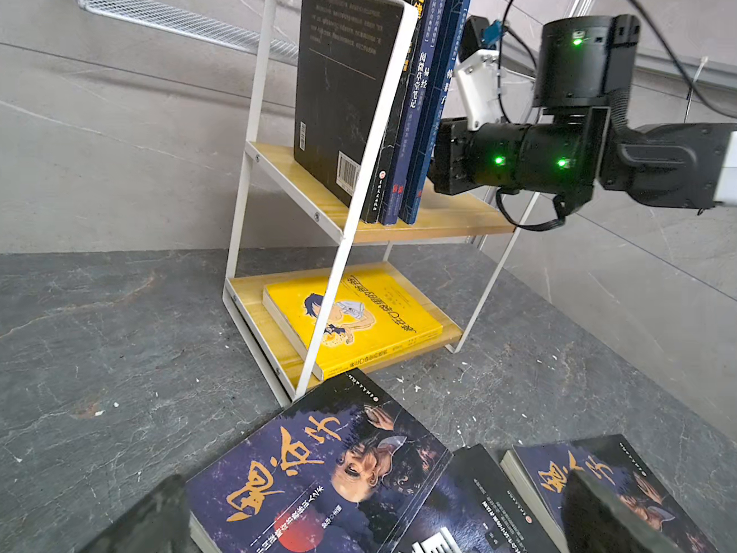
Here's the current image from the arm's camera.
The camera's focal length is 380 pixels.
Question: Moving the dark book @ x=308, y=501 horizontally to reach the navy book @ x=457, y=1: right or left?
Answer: right

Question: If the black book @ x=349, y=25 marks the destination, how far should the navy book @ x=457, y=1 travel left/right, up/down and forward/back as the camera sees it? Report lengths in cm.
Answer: left by 8.0 centimeters, then down by 0.6 centimeters, then forward by 1.6 centimeters

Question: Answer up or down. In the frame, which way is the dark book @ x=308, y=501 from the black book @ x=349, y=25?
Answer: down

